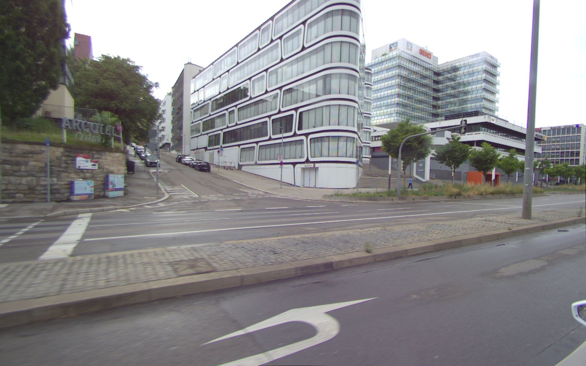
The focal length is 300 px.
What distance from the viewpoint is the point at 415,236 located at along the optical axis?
732 cm

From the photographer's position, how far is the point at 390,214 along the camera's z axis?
13.7 meters

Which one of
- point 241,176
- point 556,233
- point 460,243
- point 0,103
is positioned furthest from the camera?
point 241,176

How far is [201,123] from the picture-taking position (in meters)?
69.0

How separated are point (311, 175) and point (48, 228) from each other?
100 ft

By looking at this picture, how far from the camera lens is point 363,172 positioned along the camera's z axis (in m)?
45.2

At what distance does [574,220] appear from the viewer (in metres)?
11.9

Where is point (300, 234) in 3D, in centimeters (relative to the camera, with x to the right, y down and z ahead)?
(12, 114, 729)

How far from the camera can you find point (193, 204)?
16635 millimetres

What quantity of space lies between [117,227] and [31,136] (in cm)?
1119

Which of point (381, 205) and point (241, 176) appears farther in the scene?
point (241, 176)

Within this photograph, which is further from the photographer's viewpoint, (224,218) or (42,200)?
(42,200)

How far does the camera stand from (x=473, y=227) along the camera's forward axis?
8523mm

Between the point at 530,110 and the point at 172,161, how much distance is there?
165 feet

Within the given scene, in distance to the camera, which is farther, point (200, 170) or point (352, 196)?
point (200, 170)

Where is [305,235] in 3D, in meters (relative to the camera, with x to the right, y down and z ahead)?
(0.26, 1.14, 7.12)

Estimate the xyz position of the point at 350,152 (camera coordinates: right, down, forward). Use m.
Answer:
(6.60, -3.80, 36.05)

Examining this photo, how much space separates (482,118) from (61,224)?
8719cm

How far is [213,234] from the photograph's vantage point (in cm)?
815

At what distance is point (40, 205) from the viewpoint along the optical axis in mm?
13801

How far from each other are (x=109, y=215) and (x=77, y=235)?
14.9 ft

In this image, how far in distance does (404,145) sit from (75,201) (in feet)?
78.0

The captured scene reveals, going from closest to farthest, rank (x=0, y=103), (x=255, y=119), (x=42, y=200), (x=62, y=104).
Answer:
(x=42, y=200) → (x=0, y=103) → (x=62, y=104) → (x=255, y=119)
